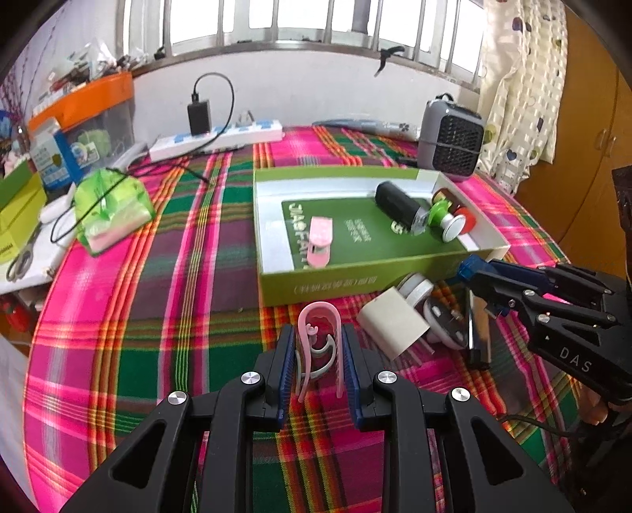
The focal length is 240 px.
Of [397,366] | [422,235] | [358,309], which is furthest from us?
[422,235]

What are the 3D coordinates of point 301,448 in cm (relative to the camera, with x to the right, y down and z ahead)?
(-0.8, 10.0, 10.7)

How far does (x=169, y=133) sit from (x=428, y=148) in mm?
628

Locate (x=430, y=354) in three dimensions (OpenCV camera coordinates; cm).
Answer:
(8.0, 6.0, 14.8)

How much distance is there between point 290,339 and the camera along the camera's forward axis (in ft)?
0.340

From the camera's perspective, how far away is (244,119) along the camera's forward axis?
38.3 centimetres

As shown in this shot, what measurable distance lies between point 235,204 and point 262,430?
0.230 meters

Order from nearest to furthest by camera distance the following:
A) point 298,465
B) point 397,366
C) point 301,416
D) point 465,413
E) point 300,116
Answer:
point 465,413 < point 298,465 < point 301,416 < point 397,366 < point 300,116

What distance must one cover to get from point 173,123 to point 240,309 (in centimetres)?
62.0

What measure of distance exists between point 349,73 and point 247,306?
661 millimetres

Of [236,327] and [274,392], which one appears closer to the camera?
[274,392]

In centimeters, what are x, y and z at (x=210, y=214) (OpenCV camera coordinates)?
(-11.0, -5.7, 23.6)

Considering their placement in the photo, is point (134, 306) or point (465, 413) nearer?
point (465, 413)

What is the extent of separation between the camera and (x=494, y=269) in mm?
144

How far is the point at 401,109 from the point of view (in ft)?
1.953

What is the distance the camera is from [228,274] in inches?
7.34

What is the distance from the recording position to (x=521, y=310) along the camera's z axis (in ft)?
0.330

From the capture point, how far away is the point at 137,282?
0.564ft

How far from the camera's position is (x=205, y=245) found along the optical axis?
0.677ft

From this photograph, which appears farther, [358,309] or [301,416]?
[358,309]

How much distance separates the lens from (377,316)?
0.483 feet

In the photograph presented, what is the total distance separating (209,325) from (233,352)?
0.091 feet

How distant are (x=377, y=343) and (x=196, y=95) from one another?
1.560ft
